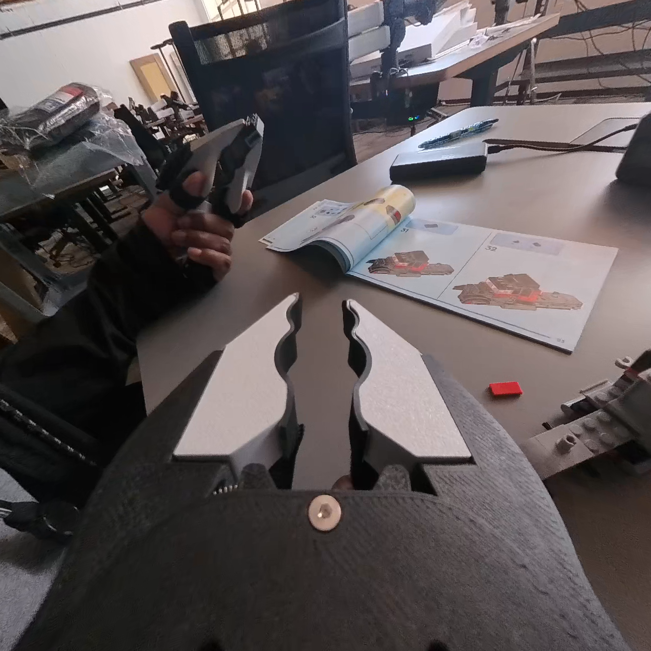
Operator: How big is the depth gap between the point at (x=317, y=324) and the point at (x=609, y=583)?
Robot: Approximately 14.3 centimeters.
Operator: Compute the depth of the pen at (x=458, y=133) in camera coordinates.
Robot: About 47.8 centimeters.
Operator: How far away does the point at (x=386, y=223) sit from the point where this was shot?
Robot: Its depth is about 29.8 centimeters.
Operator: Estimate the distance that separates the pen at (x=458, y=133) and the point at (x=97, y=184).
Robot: Straight line: 211.5 centimeters.
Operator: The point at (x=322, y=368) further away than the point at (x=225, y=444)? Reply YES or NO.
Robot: YES
